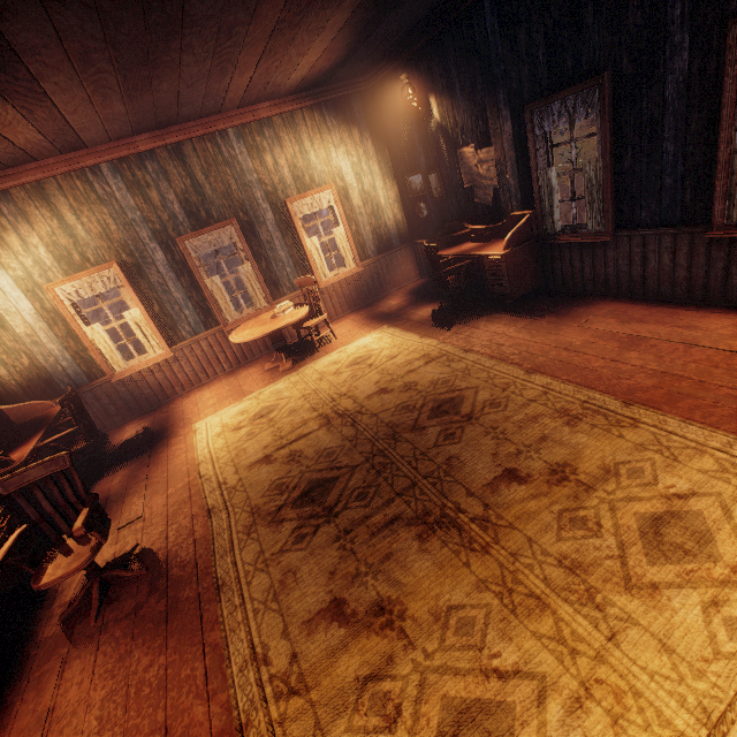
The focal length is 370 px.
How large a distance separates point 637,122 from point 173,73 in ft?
16.3

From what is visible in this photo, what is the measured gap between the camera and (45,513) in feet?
14.1

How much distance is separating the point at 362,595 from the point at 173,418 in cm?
485

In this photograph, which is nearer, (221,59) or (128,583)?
(128,583)

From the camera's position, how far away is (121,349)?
37.1 metres

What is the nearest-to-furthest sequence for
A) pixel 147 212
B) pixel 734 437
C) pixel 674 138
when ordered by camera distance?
1. pixel 734 437
2. pixel 674 138
3. pixel 147 212

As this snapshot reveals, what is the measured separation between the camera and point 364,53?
5605 mm

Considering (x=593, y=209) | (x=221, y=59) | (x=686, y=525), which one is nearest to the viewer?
(x=686, y=525)

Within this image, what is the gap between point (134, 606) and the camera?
9.57 feet

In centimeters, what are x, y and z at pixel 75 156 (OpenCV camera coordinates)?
(-421, -305, 529)

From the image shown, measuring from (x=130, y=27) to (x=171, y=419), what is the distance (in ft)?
15.9

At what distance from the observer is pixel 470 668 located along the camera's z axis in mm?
1848

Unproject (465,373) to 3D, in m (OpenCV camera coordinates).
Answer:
(1.12, 0.06, 4.23)

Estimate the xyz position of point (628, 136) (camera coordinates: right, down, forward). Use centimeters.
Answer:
(277, -247, 393)

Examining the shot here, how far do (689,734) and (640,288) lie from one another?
441cm

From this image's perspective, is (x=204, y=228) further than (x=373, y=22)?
Yes

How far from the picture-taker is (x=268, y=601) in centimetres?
252

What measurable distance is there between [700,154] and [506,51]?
2.63 m

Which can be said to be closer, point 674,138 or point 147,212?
point 674,138

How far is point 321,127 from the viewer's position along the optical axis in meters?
6.77

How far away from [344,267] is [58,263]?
15.5 feet

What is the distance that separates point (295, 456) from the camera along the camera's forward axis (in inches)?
153

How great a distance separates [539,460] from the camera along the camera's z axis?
9.30 ft
